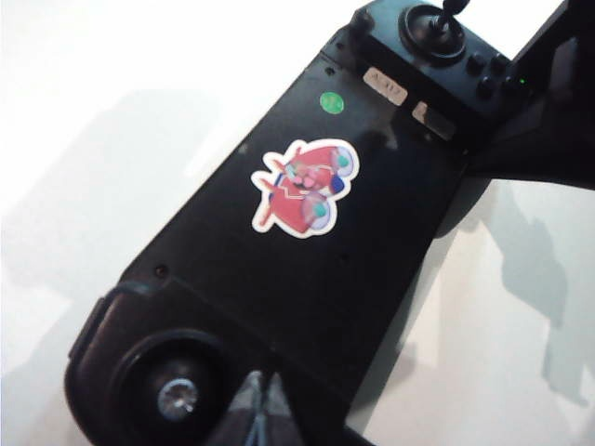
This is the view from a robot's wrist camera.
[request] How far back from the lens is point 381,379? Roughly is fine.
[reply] 17 cm
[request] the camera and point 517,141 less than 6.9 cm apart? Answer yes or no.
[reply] no
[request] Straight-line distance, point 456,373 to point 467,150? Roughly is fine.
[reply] 10 cm
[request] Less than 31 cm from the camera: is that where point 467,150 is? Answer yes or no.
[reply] yes
